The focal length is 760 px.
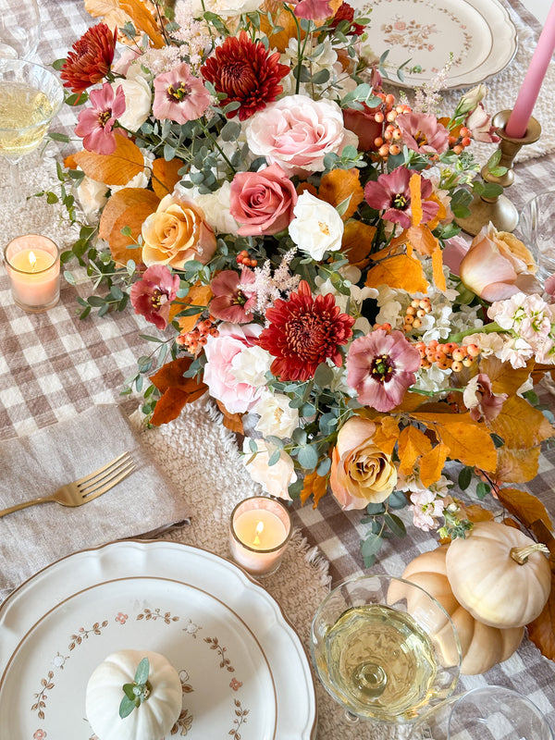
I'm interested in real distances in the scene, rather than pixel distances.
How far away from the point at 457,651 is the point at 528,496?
7.9 inches

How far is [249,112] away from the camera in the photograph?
690 millimetres

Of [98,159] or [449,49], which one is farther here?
[449,49]

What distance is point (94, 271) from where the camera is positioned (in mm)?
977

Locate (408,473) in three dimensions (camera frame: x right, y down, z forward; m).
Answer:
(0.11, 0.09, 0.66)

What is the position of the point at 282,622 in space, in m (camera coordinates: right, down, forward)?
(0.00, 0.24, 0.72)

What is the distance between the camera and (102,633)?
27.8 inches

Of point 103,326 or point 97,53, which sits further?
point 103,326

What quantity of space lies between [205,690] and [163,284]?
37 cm

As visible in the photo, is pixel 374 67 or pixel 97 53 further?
pixel 374 67

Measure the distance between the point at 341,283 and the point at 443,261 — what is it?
16 cm

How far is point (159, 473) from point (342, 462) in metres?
0.25

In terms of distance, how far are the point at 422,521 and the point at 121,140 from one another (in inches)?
18.9

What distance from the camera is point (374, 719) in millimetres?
633

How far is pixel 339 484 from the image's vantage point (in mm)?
688

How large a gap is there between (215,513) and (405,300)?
0.32m

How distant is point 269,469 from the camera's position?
786mm

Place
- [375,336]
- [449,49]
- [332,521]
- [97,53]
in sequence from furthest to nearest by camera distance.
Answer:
[449,49] > [332,521] > [97,53] > [375,336]

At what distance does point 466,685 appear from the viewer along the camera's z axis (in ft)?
2.44

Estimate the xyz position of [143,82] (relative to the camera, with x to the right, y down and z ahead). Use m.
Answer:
(-0.13, -0.28, 0.73)

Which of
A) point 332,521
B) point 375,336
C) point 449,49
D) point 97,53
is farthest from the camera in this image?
point 449,49

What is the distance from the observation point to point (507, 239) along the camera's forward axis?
0.73m

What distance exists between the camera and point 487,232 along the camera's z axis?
2.28ft
